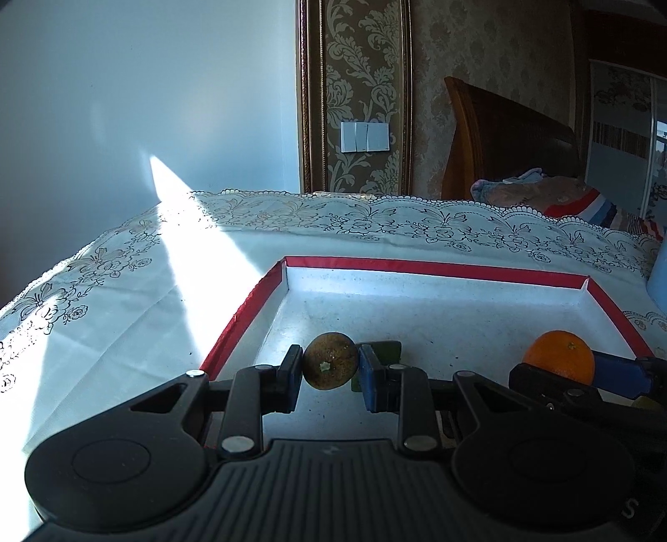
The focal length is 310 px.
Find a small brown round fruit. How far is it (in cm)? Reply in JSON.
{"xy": [329, 362], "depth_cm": 13.9}
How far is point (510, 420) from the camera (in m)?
0.061
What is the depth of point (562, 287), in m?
0.245
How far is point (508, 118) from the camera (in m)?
1.139
